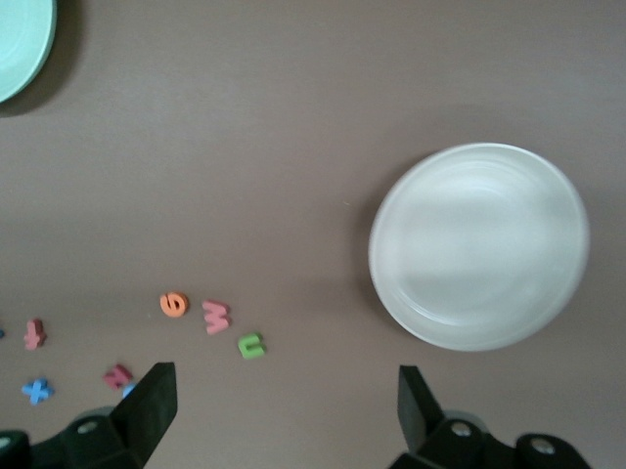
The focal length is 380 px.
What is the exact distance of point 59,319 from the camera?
1.339 feet

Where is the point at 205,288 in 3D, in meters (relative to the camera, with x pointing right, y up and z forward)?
(-0.114, -0.055, 0.394)

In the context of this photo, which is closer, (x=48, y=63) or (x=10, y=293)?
(x=48, y=63)

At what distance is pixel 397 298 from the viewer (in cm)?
37.4

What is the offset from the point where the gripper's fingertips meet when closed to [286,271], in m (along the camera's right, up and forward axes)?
(-0.019, 0.024, 0.223)

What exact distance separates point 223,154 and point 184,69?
0.08m

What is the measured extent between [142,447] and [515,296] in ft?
1.19

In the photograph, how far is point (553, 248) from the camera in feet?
1.18

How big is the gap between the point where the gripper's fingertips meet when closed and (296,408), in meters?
0.29

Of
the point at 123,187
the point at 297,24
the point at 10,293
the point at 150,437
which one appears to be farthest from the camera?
the point at 10,293

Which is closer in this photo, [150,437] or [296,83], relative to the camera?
[150,437]

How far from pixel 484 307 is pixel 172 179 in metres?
0.34

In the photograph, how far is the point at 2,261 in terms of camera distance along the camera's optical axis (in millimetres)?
396

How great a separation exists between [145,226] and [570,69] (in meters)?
0.43

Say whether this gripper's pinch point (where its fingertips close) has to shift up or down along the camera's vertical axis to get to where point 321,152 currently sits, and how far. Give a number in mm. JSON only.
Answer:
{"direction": "up", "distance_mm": 139}

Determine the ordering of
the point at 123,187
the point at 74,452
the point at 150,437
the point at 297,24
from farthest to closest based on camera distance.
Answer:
the point at 123,187 → the point at 297,24 → the point at 150,437 → the point at 74,452

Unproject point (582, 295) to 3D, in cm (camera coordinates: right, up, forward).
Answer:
(27.2, -6.1, 38.2)

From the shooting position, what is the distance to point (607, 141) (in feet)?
1.15

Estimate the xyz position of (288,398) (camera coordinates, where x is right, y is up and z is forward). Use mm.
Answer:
(-31, -181, 420)

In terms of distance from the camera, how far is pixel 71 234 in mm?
387

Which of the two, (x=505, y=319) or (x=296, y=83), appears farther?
(x=505, y=319)

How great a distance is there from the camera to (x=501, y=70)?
0.34 meters

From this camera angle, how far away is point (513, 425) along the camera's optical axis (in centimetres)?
41.7

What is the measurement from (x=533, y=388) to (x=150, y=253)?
17.03 inches

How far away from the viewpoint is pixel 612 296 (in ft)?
1.25

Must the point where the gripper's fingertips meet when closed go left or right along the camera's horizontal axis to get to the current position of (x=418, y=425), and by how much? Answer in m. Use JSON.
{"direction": "right", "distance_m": 0.043}

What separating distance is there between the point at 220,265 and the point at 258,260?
0.131 ft
